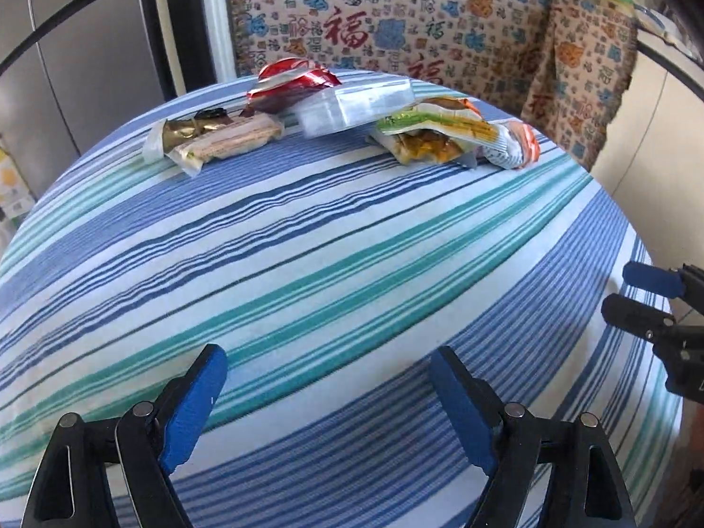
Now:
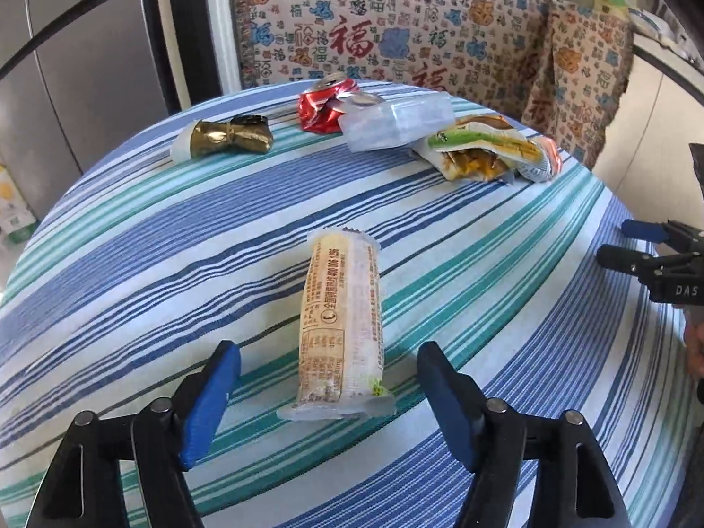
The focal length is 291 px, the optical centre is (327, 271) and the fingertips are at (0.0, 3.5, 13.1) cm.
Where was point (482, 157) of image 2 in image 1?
[434, 140]
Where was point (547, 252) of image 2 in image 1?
[503, 240]
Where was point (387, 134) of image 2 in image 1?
[330, 118]
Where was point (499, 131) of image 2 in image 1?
[449, 111]
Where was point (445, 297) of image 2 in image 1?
[363, 281]
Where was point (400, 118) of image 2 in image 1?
[344, 102]
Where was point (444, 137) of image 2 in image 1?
[392, 119]
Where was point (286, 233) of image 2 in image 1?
[225, 214]
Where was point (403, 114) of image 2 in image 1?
[348, 97]
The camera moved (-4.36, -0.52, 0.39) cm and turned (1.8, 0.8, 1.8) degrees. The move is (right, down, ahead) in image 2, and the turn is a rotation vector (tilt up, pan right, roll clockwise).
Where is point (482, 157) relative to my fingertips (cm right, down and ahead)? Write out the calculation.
Same point in image 1: (434, 140)
Lens distortion: too large to triangulate
Depth by eye ≈ 17.4 cm
Right of the camera ≈ 11.0 cm
Down from the camera ≈ -8.0 cm
Offset = (right, down, depth) - fingertips = (11.0, -8.0, 17.4) - (0.0, 3.5, 13.1) = (11.0, -11.5, 4.3) cm
Between the fingers? no
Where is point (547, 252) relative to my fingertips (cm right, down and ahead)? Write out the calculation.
Same point in image 1: (503, 240)
Lens distortion: too large to triangulate
Depth by eye ≈ 16.2 cm
Right of the camera ≈ 15.5 cm
Down from the camera ≈ -1.3 cm
Offset = (right, down, depth) - fingertips = (15.5, -1.3, 16.2) - (0.0, 3.5, 13.1) = (15.5, -4.8, 3.1) cm
Between the fingers? no
